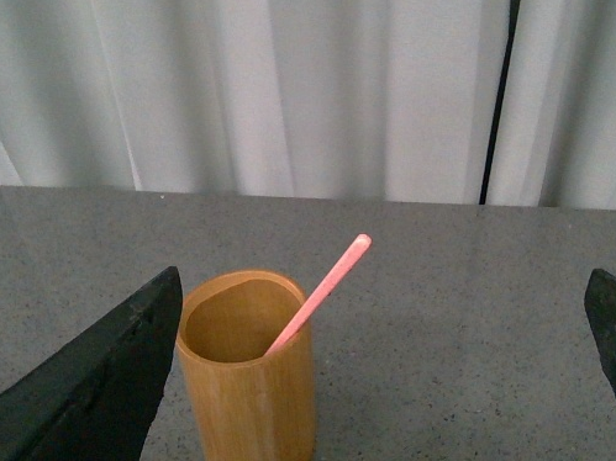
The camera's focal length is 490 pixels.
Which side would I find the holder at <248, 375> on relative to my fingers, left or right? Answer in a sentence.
To reach the holder at <248, 375>, the hand has to go left.
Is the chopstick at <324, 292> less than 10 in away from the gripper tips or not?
yep
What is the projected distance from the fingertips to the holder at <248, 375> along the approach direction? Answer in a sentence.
The forward offset of the holder at <248, 375> from the gripper's fingertips along the gripper's pointing direction is 0.099 m.
